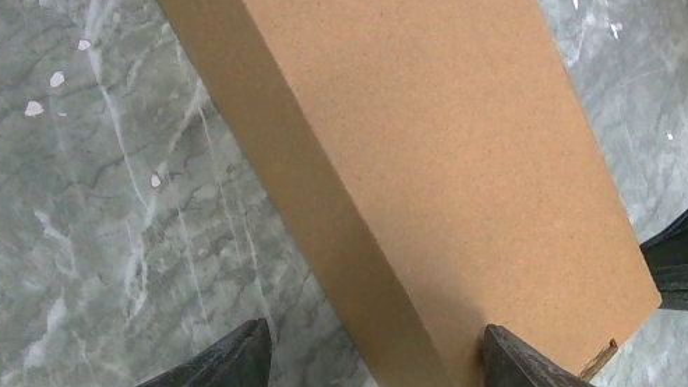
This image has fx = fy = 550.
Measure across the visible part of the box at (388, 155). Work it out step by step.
Physical span ≈ 10.3 cm
Edges: (281, 216), (560, 60)
Apparent span = sqrt((560 - 281)^2 + (216 - 60)^2) = 320 px
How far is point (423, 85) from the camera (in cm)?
14.9
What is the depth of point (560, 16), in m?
0.27
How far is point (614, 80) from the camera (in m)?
0.29
